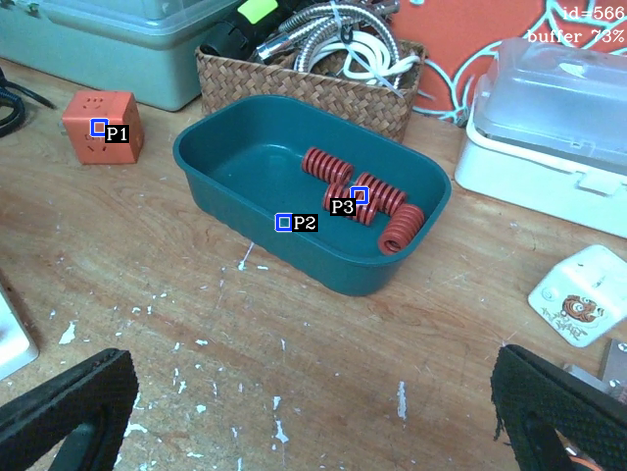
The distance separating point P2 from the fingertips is twenty-one centimetres.
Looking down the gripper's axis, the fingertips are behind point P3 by twenty-eight centimetres.
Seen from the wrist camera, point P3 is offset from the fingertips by four centimetres right.
